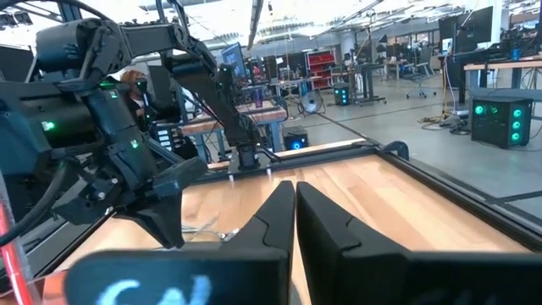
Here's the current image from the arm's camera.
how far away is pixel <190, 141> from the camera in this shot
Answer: ~2.08 metres
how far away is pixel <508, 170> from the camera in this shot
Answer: ~2.33 metres
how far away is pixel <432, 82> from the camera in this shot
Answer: ~4.70 metres
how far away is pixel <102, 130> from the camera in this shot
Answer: ~0.27 metres
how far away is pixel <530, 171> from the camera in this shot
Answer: ~2.27 metres
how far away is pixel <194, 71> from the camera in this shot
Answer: ~0.49 metres
